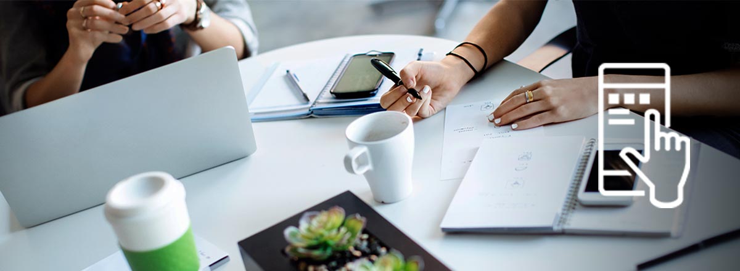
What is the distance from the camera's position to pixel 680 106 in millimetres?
948

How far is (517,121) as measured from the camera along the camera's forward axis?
0.93 meters

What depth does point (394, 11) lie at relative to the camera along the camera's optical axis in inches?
141

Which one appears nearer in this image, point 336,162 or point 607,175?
point 607,175

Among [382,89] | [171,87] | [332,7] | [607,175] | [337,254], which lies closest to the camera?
[337,254]

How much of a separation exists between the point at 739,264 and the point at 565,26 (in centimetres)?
255

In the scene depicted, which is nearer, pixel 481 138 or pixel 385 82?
pixel 481 138

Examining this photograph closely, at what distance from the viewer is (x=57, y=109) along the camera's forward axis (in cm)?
83

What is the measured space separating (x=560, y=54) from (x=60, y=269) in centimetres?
109

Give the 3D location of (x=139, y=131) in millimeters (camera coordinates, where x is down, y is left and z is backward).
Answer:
(-6, 367, -884)

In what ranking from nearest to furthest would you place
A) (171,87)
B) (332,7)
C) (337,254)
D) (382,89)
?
(337,254)
(171,87)
(382,89)
(332,7)

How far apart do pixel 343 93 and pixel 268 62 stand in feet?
1.29

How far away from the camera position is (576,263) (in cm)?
63

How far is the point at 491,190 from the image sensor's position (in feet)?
2.49

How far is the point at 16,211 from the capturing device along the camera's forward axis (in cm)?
86

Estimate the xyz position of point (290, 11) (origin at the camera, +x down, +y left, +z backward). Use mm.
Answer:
(-897, 577, -4016)

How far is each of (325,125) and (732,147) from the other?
70 cm

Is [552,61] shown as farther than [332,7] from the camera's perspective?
No

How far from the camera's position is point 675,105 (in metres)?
0.95

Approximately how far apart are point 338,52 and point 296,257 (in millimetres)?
856

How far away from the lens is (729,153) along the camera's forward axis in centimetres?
90

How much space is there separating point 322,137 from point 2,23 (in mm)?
991

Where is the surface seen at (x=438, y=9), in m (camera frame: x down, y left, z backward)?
(-0.78, -0.43, -3.45)
